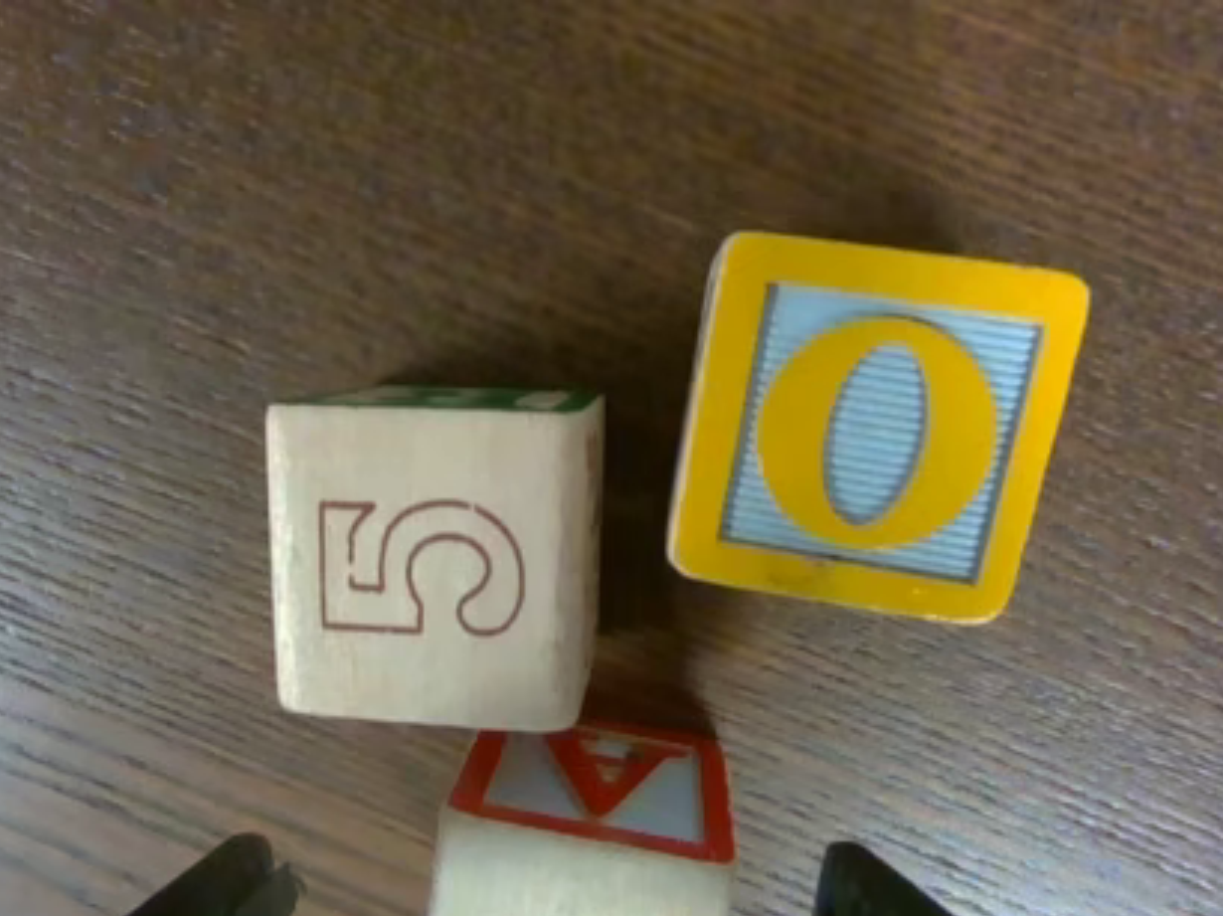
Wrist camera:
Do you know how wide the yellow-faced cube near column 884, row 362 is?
About 31 mm.
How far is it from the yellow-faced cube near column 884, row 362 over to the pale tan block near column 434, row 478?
About 41 mm.
